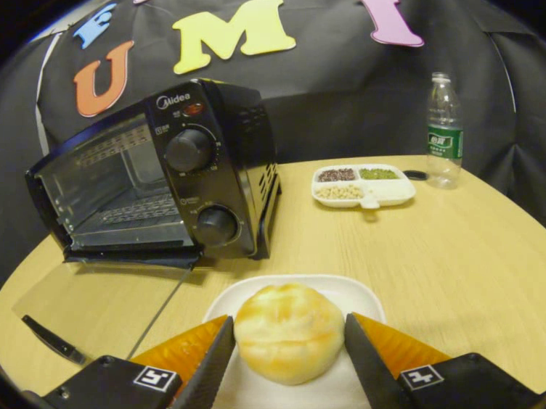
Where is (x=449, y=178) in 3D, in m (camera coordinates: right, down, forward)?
(0.297, -0.061, 0.312)

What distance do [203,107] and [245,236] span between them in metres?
0.136

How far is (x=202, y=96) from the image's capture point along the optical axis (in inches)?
6.02

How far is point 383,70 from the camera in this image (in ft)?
1.589

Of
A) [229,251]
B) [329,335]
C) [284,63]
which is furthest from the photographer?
[284,63]

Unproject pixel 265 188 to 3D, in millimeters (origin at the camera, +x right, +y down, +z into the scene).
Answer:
(-10, -22, 291)

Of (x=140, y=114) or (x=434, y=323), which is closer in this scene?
(x=434, y=323)

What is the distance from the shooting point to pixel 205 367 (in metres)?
0.078

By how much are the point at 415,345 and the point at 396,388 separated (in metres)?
0.041

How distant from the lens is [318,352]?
4.00 inches

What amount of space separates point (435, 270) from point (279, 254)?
17.5 cm

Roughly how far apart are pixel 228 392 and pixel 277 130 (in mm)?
613

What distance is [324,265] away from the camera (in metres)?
0.232

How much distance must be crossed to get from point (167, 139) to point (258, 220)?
132 millimetres

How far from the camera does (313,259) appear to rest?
9.68 inches

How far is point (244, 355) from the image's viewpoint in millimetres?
107

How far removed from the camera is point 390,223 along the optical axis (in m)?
0.274

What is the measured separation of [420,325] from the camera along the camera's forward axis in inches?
5.31

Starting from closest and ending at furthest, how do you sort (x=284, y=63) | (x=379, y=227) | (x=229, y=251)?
(x=229, y=251) → (x=379, y=227) → (x=284, y=63)

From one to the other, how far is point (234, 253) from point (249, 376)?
0.456 ft

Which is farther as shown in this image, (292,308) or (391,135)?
(391,135)

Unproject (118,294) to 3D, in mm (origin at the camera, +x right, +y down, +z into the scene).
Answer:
(-214, 131, 245)

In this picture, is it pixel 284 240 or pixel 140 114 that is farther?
pixel 284 240
